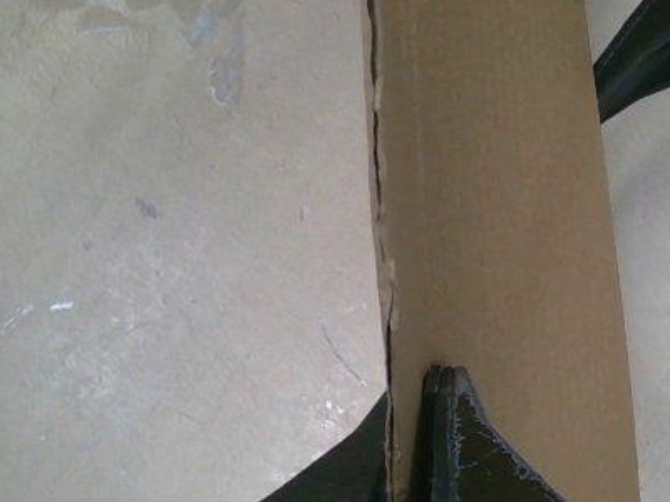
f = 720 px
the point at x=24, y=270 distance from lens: 12.6 inches.
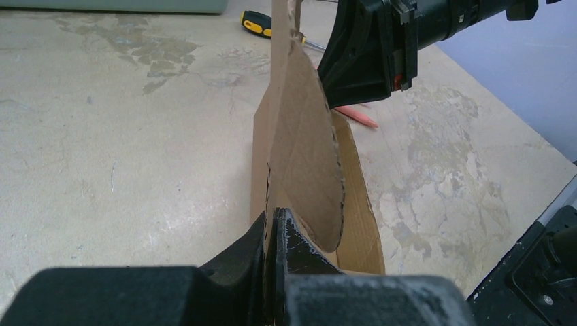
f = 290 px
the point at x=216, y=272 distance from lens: 2.9 inches.
